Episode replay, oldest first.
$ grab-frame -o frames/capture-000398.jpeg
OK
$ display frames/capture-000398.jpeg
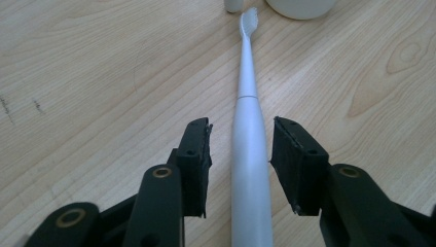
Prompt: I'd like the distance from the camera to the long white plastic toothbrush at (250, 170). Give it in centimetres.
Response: 14.3

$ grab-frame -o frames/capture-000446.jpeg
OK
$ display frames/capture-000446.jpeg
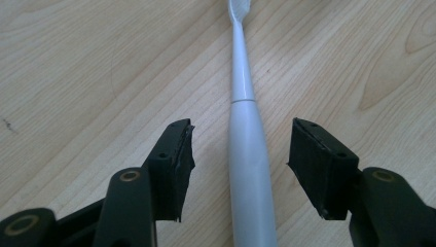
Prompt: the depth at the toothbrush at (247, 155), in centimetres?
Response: 13.1

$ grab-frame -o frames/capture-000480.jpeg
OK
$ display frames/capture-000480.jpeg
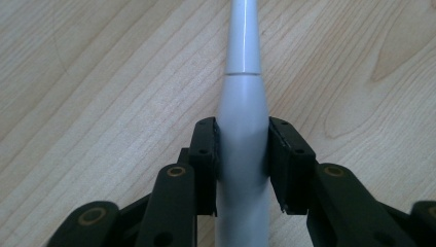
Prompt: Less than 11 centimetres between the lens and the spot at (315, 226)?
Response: yes

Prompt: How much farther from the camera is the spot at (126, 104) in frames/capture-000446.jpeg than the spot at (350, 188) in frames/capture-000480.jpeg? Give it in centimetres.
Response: 9.7

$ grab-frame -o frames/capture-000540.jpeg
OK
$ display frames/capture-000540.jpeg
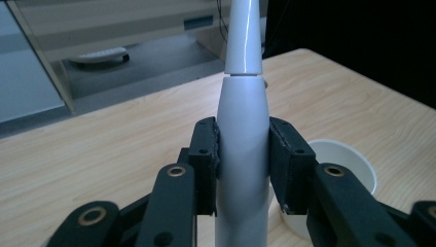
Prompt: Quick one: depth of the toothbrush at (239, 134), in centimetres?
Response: 9.2

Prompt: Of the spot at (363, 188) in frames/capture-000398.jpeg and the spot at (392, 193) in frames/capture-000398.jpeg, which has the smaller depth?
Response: spot at (363, 188) in frames/capture-000398.jpeg

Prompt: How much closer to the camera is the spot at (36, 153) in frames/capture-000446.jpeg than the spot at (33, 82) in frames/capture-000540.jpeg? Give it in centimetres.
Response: 103.6

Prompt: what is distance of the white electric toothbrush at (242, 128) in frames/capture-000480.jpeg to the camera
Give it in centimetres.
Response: 9.2

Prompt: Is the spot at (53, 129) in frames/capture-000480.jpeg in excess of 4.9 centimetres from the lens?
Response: yes

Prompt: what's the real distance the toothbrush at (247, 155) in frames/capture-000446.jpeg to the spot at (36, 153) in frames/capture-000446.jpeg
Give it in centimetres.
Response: 14.7

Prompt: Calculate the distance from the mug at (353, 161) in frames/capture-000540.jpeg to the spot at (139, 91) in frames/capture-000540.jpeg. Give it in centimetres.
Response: 148.8

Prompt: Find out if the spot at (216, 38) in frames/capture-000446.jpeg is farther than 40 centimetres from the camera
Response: no

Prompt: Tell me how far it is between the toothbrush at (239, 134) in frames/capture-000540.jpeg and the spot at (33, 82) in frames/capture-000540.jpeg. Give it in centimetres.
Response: 150.5

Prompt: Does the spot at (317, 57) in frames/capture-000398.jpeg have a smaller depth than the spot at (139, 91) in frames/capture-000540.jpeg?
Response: yes

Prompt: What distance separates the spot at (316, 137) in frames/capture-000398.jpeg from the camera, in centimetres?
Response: 17.1

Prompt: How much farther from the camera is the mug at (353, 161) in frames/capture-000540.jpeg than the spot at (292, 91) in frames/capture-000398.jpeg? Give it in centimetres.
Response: 4.9

